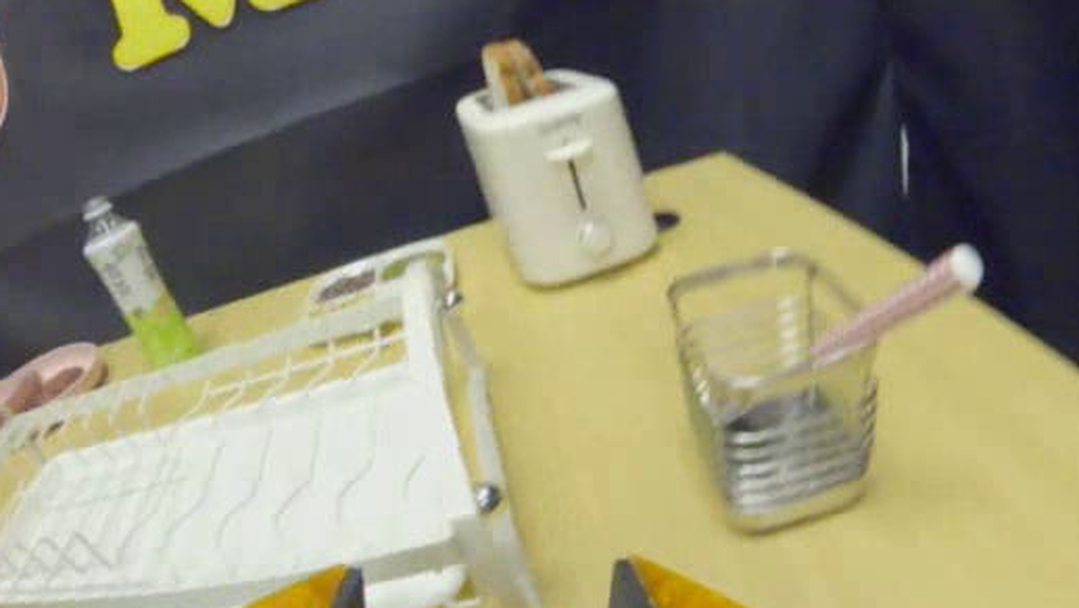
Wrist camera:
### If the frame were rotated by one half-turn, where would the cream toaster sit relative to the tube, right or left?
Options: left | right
left

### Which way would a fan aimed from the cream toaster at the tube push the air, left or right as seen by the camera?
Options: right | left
left

